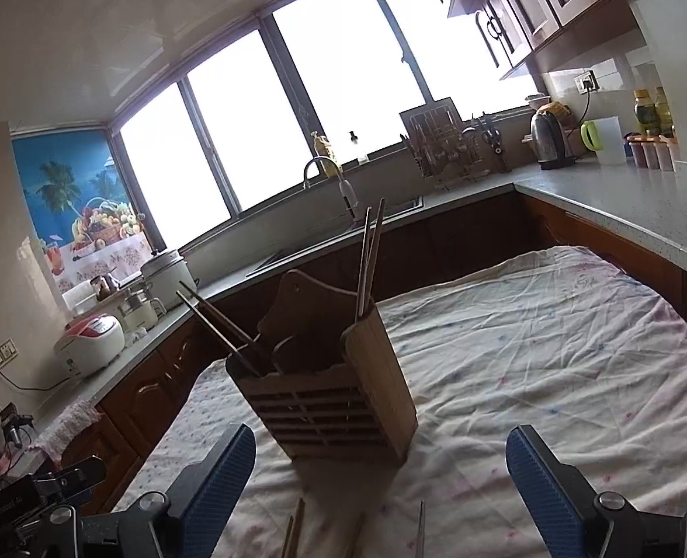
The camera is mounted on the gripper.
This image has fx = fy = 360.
Report the depth value at the spot at pixel (207, 225). Use m. A rough figure will do. Reply in plain English.
Answer:
The picture puts the spot at pixel (207, 225) at a depth of 2.3 m.
Relative to the spot at pixel (398, 486), how far back does the spot at pixel (465, 225) sit (m)? A rough figure will do. Reply in plain English.
Answer:
Along the optical axis, the spot at pixel (465, 225) is offset behind the spot at pixel (398, 486) by 1.0 m.
How far off is the spot at pixel (398, 486) from the spot at pixel (465, 225) (m)? A rough figure will do. Reply in plain English.
Answer:
The actual distance between the spot at pixel (465, 225) and the spot at pixel (398, 486) is close to 1.1 m.
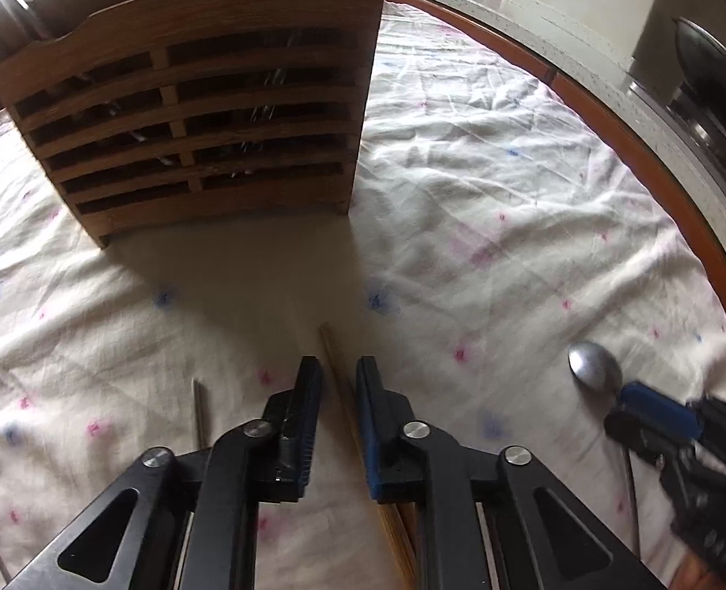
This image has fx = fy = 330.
Report the depth value at the spot at pixel (397, 122). Use m. A rough figure will do. Reply in plain English.
Answer:
The picture puts the spot at pixel (397, 122) at a depth of 0.2 m.
How far off is the spot at pixel (176, 350) from the spot at pixel (397, 122) (m)? A rough figure will do. Reply in plain English.
Answer:
The actual distance between the spot at pixel (397, 122) and the spot at pixel (176, 350) is close to 0.2 m.
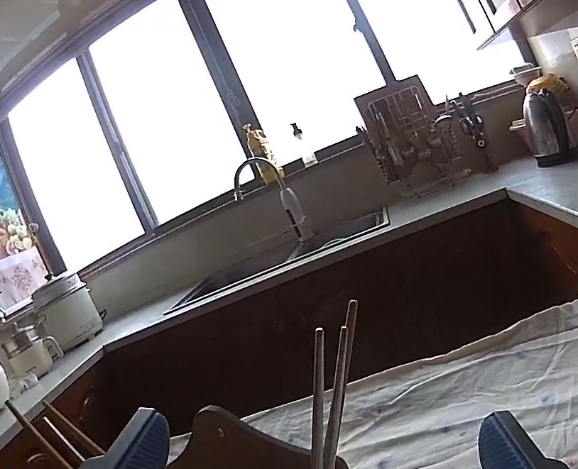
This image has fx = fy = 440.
Report the depth value at the spot at pixel (280, 250). Use m. A rough figure will do. Reply in plain English.
Answer:
The picture puts the spot at pixel (280, 250) at a depth of 1.7 m.
How far off is the spot at pixel (280, 250) from the spot at pixel (25, 409) (m)? A rough figure will do. Reply in plain English.
Answer:
The actual distance between the spot at pixel (25, 409) and the spot at pixel (280, 250) is close to 1.1 m.
